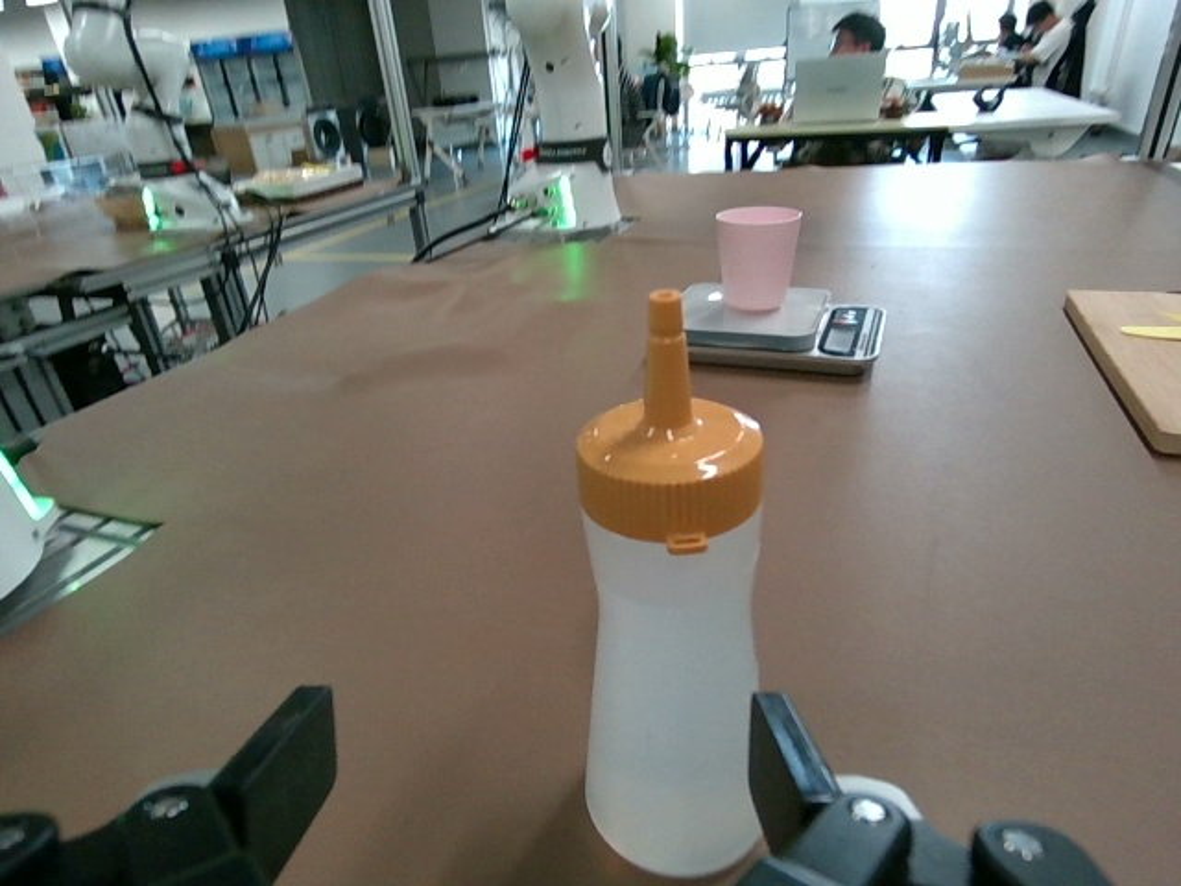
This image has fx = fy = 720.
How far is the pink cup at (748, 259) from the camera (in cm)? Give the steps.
True span ~ 6.6 cm
Opposite edges: (720, 259), (794, 259)
Span in the image = 794 - 720 = 74 px
Distance = focal length * true span / span in the image = 720 * 6.6 / 74 = 64.2 cm
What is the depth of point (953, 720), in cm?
29.6
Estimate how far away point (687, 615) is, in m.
0.200
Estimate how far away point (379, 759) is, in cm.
30.1
